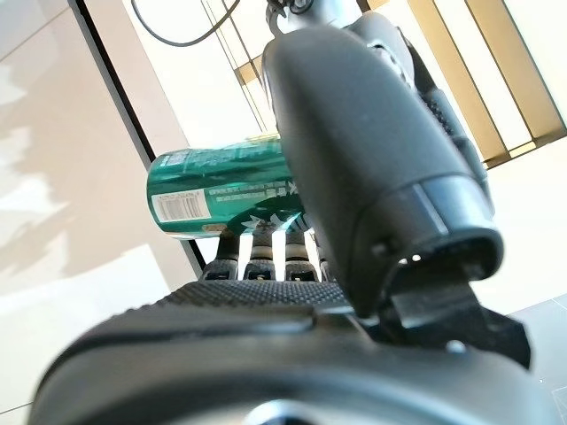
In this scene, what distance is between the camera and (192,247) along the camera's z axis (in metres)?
0.294

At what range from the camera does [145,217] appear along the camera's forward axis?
29.9 cm

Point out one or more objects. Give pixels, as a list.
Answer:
- can [225, 190]
